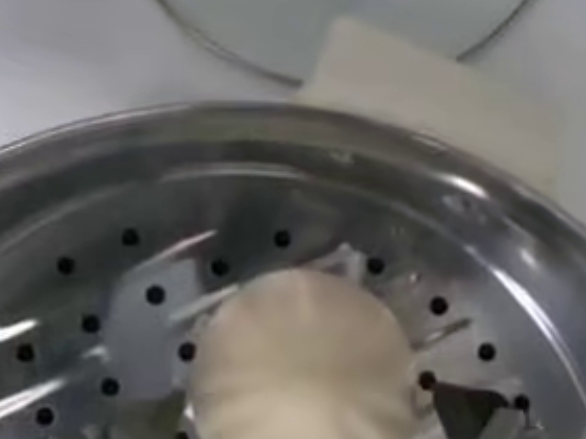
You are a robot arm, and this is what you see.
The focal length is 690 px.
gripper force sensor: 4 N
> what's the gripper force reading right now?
the gripper force reads 4 N.
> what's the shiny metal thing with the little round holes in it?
a steamer
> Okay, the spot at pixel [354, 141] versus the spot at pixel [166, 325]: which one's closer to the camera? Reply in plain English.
The spot at pixel [354, 141], I think.
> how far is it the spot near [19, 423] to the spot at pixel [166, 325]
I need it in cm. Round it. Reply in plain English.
They're about 6 centimeters apart.
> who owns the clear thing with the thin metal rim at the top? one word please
unknown
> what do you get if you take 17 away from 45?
45 minus 17 is 28.
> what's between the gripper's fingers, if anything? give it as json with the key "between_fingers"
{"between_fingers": "pale round bun"}
